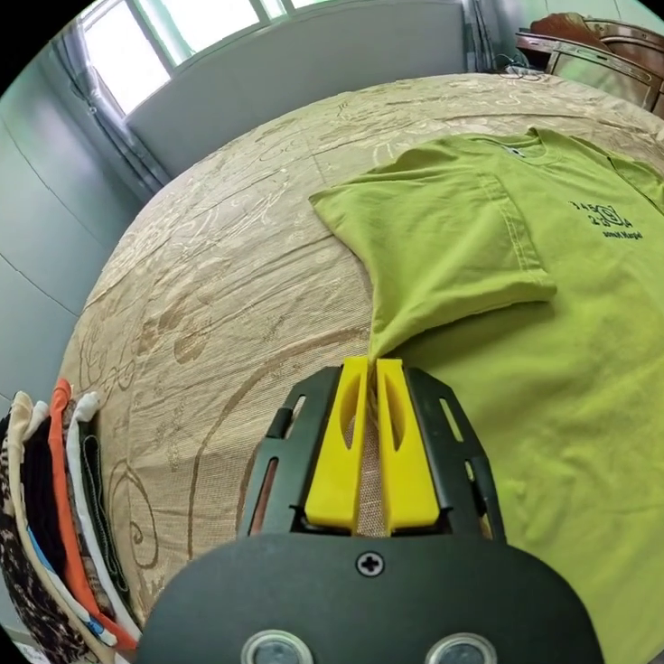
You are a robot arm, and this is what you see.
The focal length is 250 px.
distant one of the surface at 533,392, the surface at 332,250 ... The surface at 332,250
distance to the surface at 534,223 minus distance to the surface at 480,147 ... -11.9 centimeters
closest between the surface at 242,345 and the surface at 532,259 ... The surface at 532,259
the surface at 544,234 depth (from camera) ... 21.1 centimeters
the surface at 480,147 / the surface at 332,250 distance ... 34.1 centimeters
